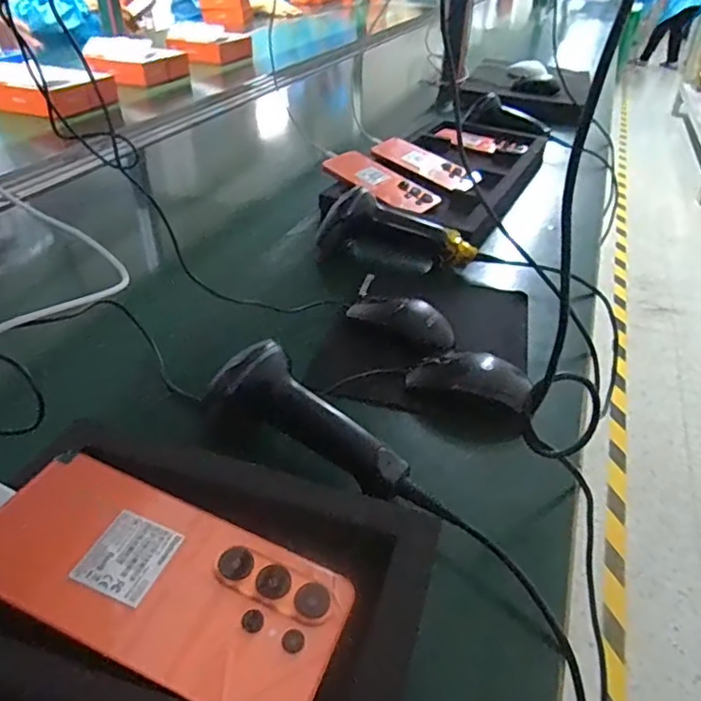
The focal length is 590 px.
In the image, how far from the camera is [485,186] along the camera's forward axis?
914mm

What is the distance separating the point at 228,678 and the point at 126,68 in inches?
61.13

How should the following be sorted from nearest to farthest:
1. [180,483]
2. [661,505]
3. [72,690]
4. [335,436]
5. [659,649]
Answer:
1. [72,690]
2. [180,483]
3. [335,436]
4. [659,649]
5. [661,505]

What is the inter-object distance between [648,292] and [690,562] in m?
1.133

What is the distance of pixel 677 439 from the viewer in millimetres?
1557

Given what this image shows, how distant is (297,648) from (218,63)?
1.814 metres

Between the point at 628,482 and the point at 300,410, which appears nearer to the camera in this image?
the point at 300,410

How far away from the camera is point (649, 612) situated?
3.779 feet

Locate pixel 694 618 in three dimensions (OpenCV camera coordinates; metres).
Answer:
(0.673, 0.524, 1.146)

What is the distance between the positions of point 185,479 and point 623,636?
110.8cm

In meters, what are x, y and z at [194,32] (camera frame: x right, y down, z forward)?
(-0.454, -0.926, 1.709)

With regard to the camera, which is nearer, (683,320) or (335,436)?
(335,436)

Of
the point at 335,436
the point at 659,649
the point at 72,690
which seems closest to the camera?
the point at 72,690

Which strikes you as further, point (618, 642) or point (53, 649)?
point (618, 642)

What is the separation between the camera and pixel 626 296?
2.108m

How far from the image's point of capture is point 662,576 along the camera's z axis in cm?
121.2

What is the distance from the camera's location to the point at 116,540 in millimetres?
282

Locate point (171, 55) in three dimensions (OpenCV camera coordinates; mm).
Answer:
(-471, -773, 1540)

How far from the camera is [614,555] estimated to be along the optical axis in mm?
1248

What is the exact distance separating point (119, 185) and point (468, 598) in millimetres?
1722

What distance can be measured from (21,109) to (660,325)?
192.6cm

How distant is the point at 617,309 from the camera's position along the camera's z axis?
2.069 m

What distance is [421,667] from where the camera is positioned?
357 millimetres
